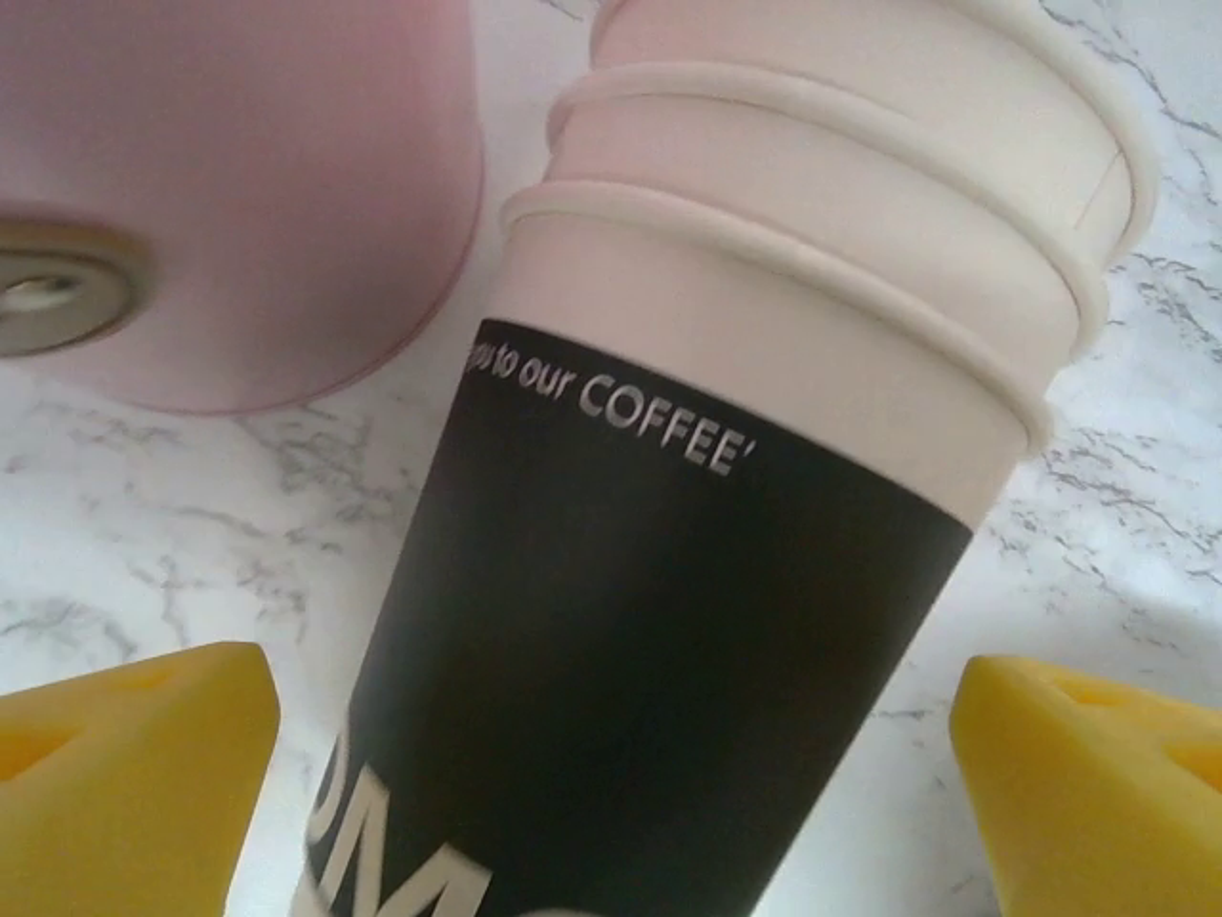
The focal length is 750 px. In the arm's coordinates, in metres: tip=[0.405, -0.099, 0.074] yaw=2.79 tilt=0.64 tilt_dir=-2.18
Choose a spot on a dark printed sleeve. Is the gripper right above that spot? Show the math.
Dark printed sleeve: pixel (764, 478)
Where the gripper would land: (616, 688)
Offset right in the picture ≈ 0.012 m
Offset up in the picture ≈ 0.026 m
Picture right, in the arm's axes = (cos(yaw), sin(yaw)) = (cos(2.79), sin(2.79)) = (-0.939, 0.344)
Picture up, in the arm's axes = (-sin(yaw), cos(yaw)) = (-0.344, -0.939)
Move = offset right × picture right + offset up × picture up = 0.012 × (-0.939, 0.344) + 0.026 × (-0.344, -0.939) = (-0.020, -0.020) m
New position = tip + move = (0.405, -0.099) + (-0.020, -0.020) = (0.385, -0.119) m
Distance to move = √((-0.020)² + (-0.020)²) = 0.028 m
Lined up (within 0.02 m)? 0.028 ≥ 0.02, so no
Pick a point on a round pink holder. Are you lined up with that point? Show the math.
Round pink holder: pixel (230, 190)
Where the gripper would land: (616, 688)
Offset right in the picture ≈ -0.042 m
Offset up in the picture ≈ 0.052 m
Picture right, in the arm's axes = (cos(yaw), sin(yaw)) = (cos(2.79), sin(2.79)) = (-0.939, 0.344)
Picture up, in the arm's axes = (-sin(yaw), cos(yaw)) = (-0.344, -0.939)
Move = offset right × picture right + offset up × picture up = -0.042 × (-0.939, 0.344) + 0.052 × (-0.344, -0.939) = (0.022, -0.063) m
New position = tip + move = (0.405, -0.099) + (0.022, -0.063) = (0.427, -0.162) m
Distance to move = √(0.022² + (-0.063)²) = 0.067 m
Lined up (within 0.02 m)? 0.067 ≥ 0.02, so no
